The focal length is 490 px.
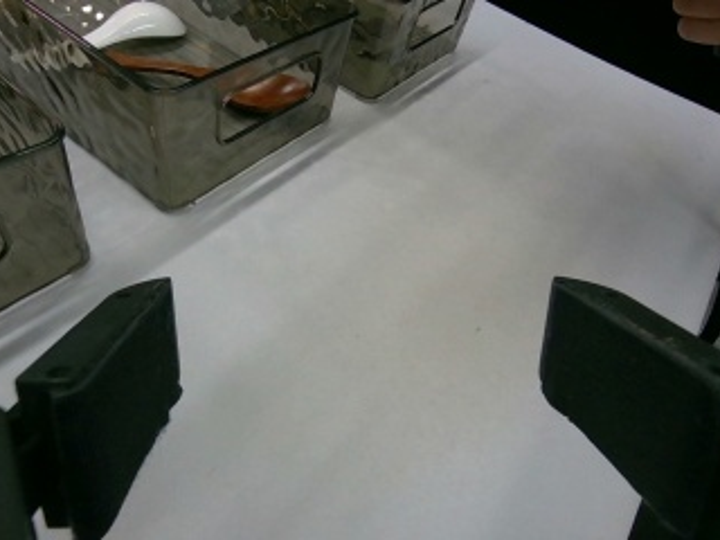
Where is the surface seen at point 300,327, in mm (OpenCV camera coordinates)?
(-30, 28, 238)

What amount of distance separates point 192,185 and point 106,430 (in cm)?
21.2

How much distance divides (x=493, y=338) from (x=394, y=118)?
0.189 metres

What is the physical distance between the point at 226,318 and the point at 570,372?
17.2cm

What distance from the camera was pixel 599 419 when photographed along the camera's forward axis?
0.087 m

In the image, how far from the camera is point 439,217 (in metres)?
0.313

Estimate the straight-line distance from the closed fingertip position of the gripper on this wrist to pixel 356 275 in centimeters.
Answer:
15.3

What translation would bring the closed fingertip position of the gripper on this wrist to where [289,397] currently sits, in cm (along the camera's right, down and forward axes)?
(-3.2, 4.9, 10.1)

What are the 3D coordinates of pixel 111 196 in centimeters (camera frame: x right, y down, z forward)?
(-13.6, -4.0, 25.7)

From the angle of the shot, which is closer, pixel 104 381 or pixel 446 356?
pixel 104 381

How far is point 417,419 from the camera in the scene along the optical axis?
224 millimetres

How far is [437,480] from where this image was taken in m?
0.210

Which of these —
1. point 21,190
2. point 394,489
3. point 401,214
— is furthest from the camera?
point 401,214

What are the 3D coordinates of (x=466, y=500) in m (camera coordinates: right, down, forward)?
(0.044, 0.097, 0.208)

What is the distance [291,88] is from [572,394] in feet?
0.928

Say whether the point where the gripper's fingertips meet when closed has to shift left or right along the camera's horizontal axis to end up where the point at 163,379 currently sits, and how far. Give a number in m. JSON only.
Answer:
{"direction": "left", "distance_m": 0.037}

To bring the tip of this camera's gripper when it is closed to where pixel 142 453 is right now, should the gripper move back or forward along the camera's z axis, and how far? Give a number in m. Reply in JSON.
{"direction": "back", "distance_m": 0.034}

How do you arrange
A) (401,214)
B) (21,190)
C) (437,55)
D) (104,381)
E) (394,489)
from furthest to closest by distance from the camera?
(437,55)
(401,214)
(394,489)
(21,190)
(104,381)

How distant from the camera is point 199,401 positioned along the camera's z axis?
0.665 ft

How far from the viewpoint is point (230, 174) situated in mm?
281

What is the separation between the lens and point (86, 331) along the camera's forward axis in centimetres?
7.4

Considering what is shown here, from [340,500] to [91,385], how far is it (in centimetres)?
15.5

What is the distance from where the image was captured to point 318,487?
19.5 cm

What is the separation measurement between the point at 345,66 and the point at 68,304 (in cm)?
25.7

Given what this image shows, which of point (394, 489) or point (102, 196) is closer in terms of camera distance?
point (394, 489)

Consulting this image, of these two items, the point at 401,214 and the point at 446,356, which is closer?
the point at 446,356

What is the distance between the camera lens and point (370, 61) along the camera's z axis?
0.350 metres
